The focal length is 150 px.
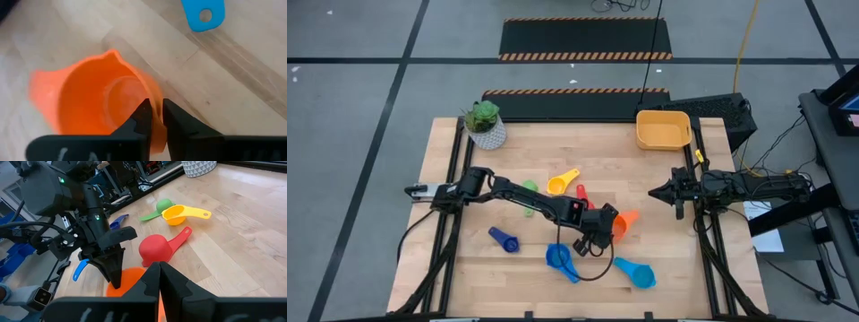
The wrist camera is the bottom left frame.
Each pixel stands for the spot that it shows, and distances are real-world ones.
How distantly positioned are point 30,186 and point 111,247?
14.1cm

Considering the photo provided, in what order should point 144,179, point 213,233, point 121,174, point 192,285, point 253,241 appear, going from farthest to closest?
point 144,179 → point 121,174 → point 213,233 → point 253,241 → point 192,285

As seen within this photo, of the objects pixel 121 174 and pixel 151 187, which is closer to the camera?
pixel 121 174

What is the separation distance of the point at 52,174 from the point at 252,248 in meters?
0.336

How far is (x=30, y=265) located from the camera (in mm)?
3451

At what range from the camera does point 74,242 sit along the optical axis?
0.779 ft

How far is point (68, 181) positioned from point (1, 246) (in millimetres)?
4345

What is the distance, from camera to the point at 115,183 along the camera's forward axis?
2.678 m

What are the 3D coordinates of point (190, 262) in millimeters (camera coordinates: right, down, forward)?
(95, 40, 296)

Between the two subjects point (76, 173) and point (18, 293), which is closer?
point (76, 173)

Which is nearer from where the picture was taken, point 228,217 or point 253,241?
point 253,241

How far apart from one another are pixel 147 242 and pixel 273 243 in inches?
9.13

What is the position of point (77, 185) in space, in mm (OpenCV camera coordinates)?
(-108, -93, 233)

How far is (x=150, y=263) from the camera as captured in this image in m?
0.327

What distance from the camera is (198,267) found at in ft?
0.915

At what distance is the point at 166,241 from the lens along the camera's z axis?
32.9cm

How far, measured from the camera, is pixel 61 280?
486 millimetres

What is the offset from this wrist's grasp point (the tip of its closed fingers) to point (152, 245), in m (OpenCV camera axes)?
(0.007, -0.012, 0.212)

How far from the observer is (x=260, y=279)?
21.5 centimetres

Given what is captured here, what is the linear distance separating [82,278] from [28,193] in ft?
0.979

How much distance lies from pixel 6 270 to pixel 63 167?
434.2 centimetres

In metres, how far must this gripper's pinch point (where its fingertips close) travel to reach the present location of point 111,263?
0.173

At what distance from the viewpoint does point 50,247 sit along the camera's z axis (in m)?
0.225

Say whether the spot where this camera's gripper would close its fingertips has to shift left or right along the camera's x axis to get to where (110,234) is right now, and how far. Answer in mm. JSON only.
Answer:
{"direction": "left", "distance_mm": 60}

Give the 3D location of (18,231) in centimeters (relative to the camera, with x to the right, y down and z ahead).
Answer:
(-61.6, -5.3, 70.7)

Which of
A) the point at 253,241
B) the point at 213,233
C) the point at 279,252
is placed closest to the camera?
the point at 279,252

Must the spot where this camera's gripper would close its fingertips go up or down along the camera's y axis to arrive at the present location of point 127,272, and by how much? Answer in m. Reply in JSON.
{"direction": "down", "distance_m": 0.042}
